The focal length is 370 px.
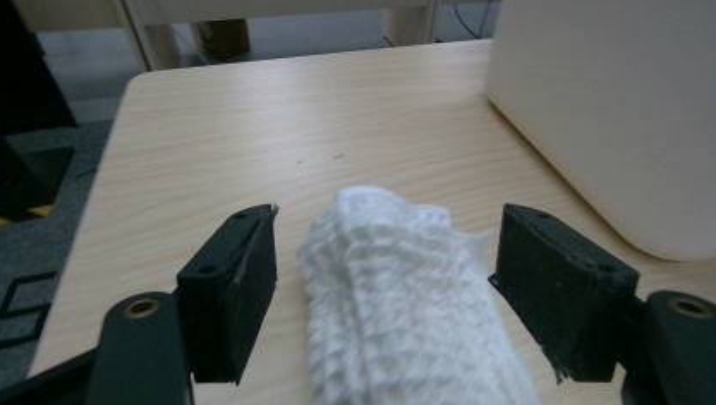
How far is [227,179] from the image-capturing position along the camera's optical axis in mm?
286

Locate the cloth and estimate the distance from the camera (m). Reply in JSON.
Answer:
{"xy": [406, 297], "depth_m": 0.181}

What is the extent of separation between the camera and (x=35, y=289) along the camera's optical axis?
954 millimetres

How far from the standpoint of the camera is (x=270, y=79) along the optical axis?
1.333 feet

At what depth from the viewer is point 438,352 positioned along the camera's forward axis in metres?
0.17

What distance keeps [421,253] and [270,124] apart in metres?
0.21

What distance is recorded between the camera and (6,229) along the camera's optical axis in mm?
1088

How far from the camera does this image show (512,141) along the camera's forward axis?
33.4cm

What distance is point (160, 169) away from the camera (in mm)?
293

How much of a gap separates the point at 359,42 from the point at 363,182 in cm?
200.1

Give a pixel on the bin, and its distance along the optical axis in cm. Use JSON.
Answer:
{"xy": [612, 107], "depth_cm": 23.2}

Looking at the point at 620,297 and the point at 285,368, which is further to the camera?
the point at 285,368

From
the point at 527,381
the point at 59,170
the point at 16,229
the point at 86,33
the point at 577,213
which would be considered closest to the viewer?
the point at 527,381

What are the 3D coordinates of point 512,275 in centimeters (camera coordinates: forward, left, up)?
(9.3, -3.9, -1.8)

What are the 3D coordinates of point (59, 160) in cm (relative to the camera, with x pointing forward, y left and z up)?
(127.1, 103.0, 14.5)

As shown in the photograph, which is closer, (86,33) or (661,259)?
(661,259)

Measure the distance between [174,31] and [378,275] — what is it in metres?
2.04

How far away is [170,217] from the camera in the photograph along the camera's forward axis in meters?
0.26

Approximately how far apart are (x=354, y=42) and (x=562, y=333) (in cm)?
220.8
